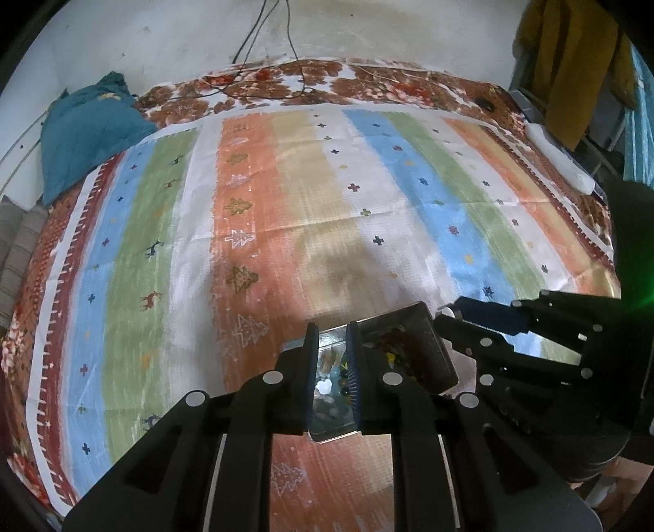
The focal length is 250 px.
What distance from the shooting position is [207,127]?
1.639ft

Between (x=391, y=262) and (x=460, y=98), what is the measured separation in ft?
2.968

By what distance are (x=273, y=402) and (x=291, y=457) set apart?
19.2cm

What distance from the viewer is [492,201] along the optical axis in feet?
1.448

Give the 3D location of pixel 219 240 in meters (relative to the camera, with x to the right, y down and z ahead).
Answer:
(-0.156, -0.041, 0.326)

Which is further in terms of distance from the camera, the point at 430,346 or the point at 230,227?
the point at 230,227

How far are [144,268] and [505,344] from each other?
1.346 feet

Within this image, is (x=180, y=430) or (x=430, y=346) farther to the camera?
(x=430, y=346)

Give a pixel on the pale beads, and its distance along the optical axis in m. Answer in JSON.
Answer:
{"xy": [324, 385], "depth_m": 0.240}

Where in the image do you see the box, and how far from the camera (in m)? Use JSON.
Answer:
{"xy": [434, 347], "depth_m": 0.221}

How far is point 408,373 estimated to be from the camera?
0.791 ft

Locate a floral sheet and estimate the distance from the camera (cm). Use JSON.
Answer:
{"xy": [368, 82], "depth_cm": 68.6}

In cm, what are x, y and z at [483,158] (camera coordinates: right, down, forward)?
(41.6, -30.6, 54.7)

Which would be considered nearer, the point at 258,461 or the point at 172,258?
the point at 258,461

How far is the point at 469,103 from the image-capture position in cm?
74.0

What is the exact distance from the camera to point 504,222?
411 millimetres

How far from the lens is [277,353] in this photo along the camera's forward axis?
0.835ft

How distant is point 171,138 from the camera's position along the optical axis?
1.559 ft

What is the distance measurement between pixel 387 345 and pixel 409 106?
2.510ft

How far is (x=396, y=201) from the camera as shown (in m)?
0.398

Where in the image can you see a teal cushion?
[89,131]
